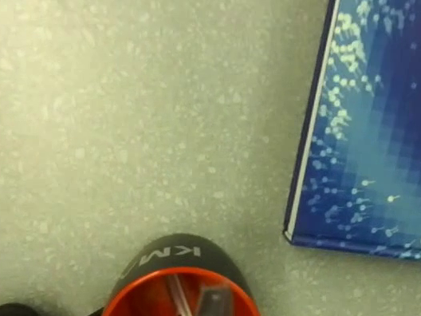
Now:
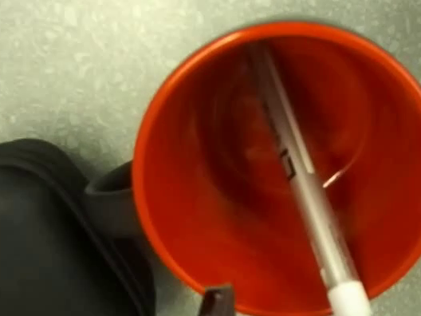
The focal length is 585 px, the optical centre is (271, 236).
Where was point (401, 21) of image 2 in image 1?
[246, 231]
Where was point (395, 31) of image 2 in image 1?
[243, 236]
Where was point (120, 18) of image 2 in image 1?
[76, 229]
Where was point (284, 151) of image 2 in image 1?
[179, 315]
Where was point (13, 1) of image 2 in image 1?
[6, 218]
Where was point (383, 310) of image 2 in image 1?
out of view
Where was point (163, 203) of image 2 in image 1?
out of view
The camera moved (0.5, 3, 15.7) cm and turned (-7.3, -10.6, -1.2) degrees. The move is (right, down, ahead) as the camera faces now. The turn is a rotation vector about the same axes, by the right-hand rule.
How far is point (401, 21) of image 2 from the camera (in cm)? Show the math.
In image 1: (246, 231)
Lens distortion: small
With the camera's turn undone = (246, 231) rotated by (7.3, 10.6, 1.2) degrees = (356, 156)
Parallax in y = 156 - 21 = 135 px
Pixels from centre = 156 - 236 = -80 px
Depth = (focal length × move down - pixels from centre × move ahead) / parallax = (585 × 3 - (-80) × 15.7) / 135 = (1755 - (-1256)) / 135 = 3011 / 135 = 22.3 cm
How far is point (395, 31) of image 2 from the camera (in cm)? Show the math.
In image 1: (243, 236)
Lens distortion: small
With the camera's turn undone = (243, 236) rotated by (7.3, 10.6, 1.2) degrees = (353, 161)
Parallax in y = 161 - 31 = 130 px
Pixels from centre = 161 - 236 = -75 px
Depth = (focal length × move down - pixels from centre × move ahead) / parallax = (585 × 3 - (-75) × 15.7) / 130 = (1755 - (-1177.5)) / 130 = 2932.5 / 130 = 22.6 cm
